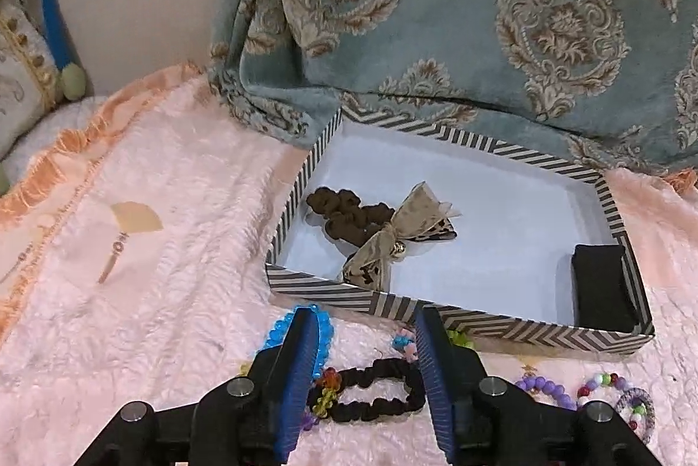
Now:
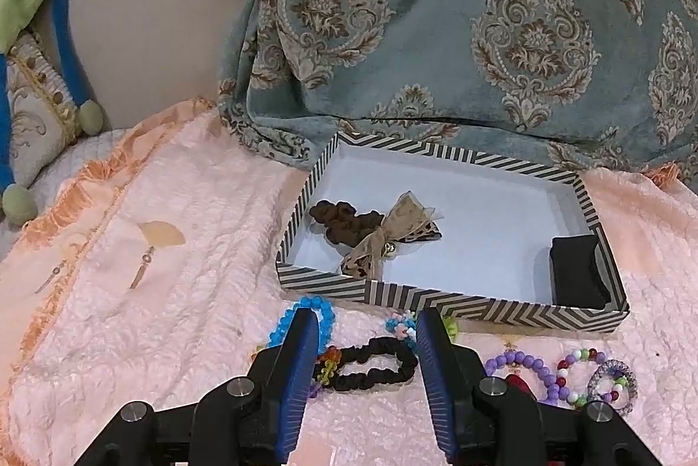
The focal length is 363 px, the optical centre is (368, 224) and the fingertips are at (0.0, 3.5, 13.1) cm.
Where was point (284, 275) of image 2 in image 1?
[274, 279]
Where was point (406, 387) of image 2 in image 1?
[414, 417]
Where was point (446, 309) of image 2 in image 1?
[462, 326]
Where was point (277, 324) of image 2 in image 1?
[267, 334]
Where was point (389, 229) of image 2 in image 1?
[400, 226]
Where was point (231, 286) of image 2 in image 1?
[211, 288]
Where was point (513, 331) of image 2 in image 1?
[533, 351]
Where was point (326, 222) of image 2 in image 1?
[325, 213]
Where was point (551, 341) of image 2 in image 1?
[572, 365]
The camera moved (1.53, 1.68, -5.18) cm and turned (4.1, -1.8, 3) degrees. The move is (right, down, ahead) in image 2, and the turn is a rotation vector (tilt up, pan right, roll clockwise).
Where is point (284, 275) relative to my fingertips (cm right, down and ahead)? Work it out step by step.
In image 1: (274, 279)
Lens distortion: small
Without the rotation = (274, 279) rotated by (-4.1, 1.8, -3) degrees = (289, 310)
Disparity in y = 310 - 275 = 35 px
Pixels from centre = 310 - 224 = 86 px
Depth = (focal length · move down - pixels from centre · move ahead) / disparity = (363 · 1.68 - 86 · (-5.18)) / 35 = (609.84 - (-445.48)) / 35 = 1055.32 / 35 = 30.2 cm
Right of the camera ≈ -7.2 cm
Down from the camera ≈ 4.4 cm
Offset = (right, down, depth) - fingertips = (-7.2, 4.4, 30.2) - (0.0, 3.5, 13.1) = (-7.2, 0.9, 17.1) cm
Between the fingers? no
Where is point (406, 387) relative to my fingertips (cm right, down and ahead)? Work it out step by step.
In image 1: (414, 417)
Lens distortion: too large to triangulate
Depth by eye ≈ 25.3 cm
Right of the camera ≈ 2.8 cm
Down from the camera ≈ 12.2 cm
Offset = (right, down, depth) - fingertips = (2.8, 12.2, 25.3) - (0.0, 3.5, 13.1) = (2.8, 8.7, 12.2) cm
Between the fingers? no
